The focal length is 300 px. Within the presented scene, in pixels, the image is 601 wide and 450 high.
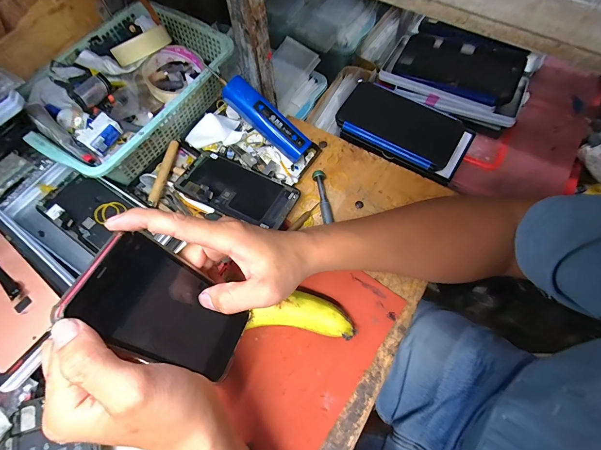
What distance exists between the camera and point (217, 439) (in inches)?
8.09

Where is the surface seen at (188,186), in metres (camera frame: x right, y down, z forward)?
(-0.144, -0.049, 0.378)

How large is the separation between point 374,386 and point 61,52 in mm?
577

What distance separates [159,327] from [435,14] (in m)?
0.34

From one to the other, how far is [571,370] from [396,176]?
266 mm

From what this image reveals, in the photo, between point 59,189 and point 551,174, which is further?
point 551,174

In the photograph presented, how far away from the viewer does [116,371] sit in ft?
0.55

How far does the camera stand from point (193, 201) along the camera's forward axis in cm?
37.5

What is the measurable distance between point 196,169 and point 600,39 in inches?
15.58

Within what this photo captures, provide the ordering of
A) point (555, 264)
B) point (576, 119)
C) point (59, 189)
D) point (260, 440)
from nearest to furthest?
point (555, 264)
point (260, 440)
point (59, 189)
point (576, 119)

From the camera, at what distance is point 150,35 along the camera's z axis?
0.41m

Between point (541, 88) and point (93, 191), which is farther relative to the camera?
point (541, 88)

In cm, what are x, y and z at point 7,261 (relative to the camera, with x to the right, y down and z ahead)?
(-30.0, 3.8, 30.4)

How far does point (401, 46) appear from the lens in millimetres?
486

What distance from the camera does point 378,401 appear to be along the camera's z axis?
19.74 inches

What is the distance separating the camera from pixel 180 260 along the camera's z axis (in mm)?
243

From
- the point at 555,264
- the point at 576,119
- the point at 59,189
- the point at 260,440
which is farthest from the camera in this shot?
the point at 576,119

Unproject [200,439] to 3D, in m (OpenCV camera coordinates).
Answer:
(-0.066, 0.141, 0.196)

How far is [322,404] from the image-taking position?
0.999 ft

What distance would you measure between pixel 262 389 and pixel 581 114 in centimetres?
57.1

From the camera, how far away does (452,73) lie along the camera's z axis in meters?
0.45

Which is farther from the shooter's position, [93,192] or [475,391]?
[475,391]

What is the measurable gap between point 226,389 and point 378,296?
19.2cm
